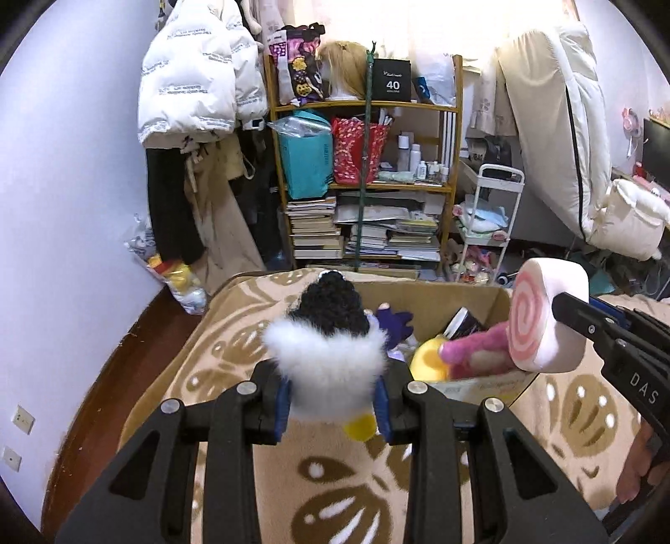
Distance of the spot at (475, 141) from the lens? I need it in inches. approximately 30.1in
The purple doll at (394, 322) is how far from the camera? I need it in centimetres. approximately 31.9cm
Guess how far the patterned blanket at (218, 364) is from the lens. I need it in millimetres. approximately 358mm
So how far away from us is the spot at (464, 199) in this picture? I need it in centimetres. approximately 98.9cm
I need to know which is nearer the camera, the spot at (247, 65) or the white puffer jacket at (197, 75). the white puffer jacket at (197, 75)
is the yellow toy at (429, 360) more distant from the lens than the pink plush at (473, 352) yep
